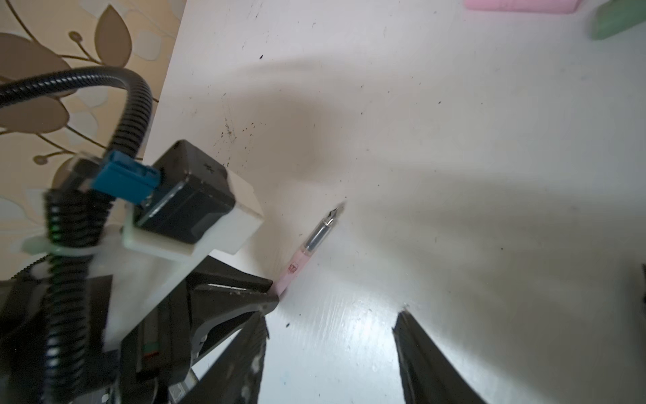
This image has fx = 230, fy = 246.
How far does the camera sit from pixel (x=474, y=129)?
14.0cm

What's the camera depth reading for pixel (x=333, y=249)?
18.3cm

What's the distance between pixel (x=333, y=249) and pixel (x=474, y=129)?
12.5cm

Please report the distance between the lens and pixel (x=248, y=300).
16.8cm

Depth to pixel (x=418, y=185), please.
15.4cm

